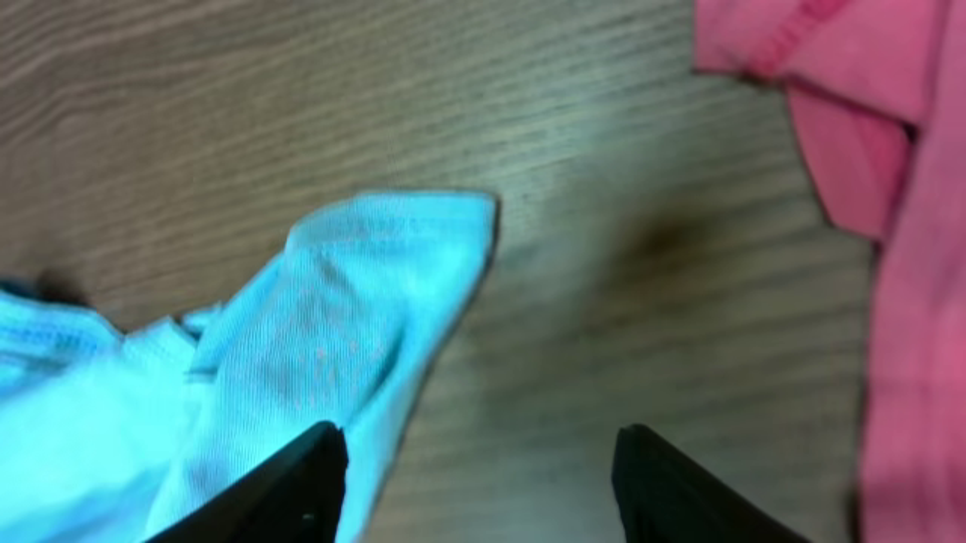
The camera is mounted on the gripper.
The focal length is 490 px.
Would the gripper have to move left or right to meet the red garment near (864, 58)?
right
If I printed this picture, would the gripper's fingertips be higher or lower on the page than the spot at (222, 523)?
higher
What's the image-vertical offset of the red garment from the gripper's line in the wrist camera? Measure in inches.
2.7 inches up
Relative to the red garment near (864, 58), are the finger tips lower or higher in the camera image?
lower
